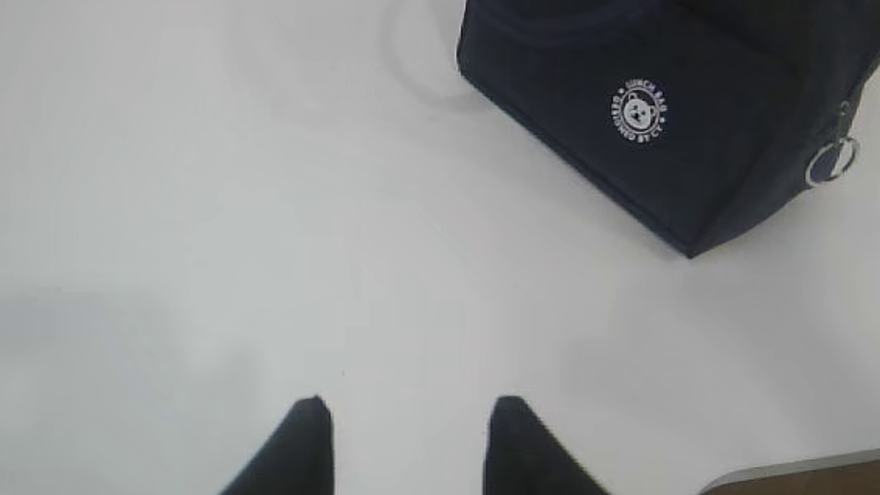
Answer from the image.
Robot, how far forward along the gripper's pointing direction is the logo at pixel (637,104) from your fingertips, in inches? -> about 12.4 inches
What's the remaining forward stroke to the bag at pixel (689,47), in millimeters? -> about 285 millimeters
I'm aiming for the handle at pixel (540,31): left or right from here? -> right
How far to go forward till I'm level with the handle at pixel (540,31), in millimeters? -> about 290 millimeters
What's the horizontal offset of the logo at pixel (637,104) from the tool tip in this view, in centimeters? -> 12.7 centimeters to the right
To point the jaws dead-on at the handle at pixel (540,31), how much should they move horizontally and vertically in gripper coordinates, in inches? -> 2.7 inches to the right, then 1.5 inches up
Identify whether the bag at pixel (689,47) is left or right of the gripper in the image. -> right
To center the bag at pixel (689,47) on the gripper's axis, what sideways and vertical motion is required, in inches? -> 5.5 inches to the right, then 1.2 inches up
